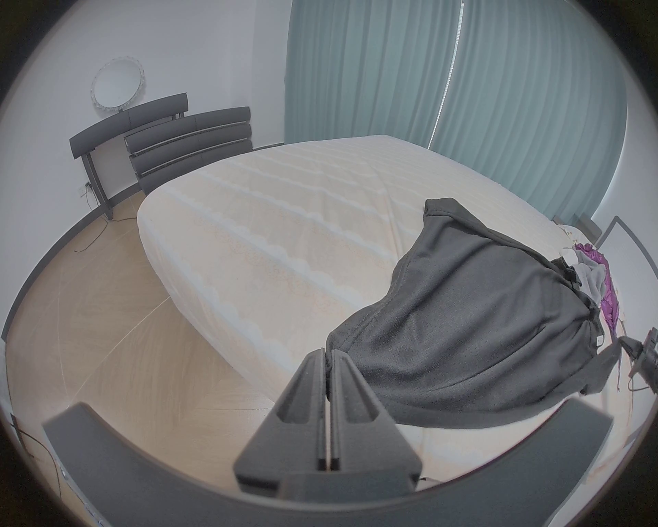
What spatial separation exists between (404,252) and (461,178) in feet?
2.153

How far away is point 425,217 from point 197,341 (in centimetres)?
70.2

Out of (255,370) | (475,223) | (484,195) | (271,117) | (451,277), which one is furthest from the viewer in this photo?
(271,117)

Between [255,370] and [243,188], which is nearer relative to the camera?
[255,370]

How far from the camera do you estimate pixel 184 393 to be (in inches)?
13.99

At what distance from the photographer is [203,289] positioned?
15.5 centimetres

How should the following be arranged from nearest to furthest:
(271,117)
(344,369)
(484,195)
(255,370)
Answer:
(344,369)
(255,370)
(484,195)
(271,117)

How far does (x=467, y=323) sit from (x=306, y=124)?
7.350 feet

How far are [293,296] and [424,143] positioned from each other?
172.0cm

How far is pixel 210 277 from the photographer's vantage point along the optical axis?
0.160 metres

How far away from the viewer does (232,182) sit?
28.4 cm

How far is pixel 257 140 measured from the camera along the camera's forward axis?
1.658 meters

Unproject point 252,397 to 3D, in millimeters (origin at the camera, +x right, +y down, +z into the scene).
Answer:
(-209, 369, 393)

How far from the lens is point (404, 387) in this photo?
0.342 ft

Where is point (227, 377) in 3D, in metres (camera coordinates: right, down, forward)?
(-0.293, 0.329, 0.417)

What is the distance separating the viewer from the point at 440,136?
3.631ft

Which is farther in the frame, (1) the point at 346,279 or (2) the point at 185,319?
(2) the point at 185,319

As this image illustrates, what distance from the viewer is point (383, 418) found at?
0.046m

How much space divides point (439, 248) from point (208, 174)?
1.429ft

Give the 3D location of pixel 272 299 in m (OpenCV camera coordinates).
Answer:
(-0.049, 0.031, 0.151)

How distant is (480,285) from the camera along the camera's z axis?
0.552 feet

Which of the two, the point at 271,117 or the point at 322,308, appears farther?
the point at 271,117

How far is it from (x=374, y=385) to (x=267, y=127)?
234.1 centimetres
